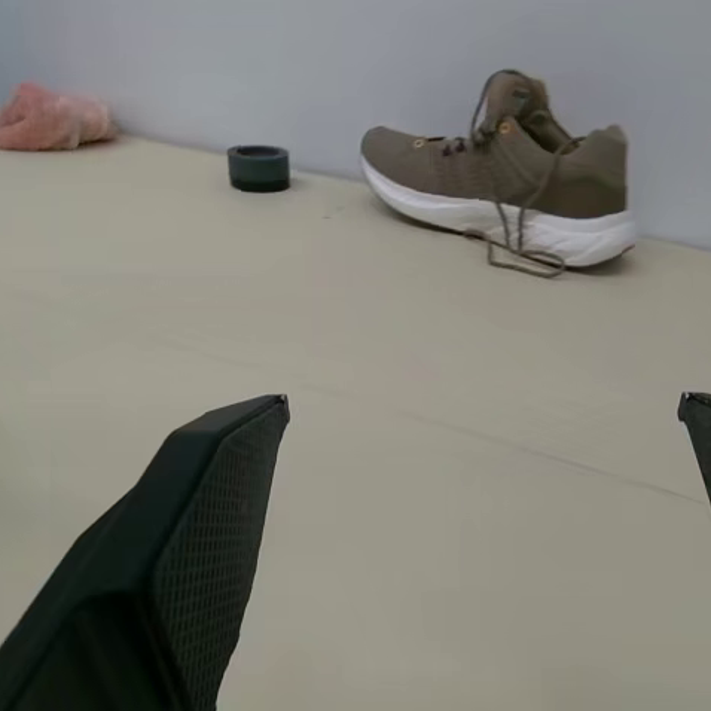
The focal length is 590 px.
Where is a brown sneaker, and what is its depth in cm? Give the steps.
Pixel: (539, 192)
Edge pixels: (474, 234), (548, 101)
Apparent size = sqrt((548 - 474)^2 + (234 - 101)^2) = 152 px
Real size: about 12.8 cm
Depth = focal length * real size / apparent size = 590 * 12.8 / 152 = 49.7 cm
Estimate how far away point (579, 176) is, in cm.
46.5
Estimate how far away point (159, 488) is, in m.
0.07
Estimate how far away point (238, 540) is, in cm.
7.9
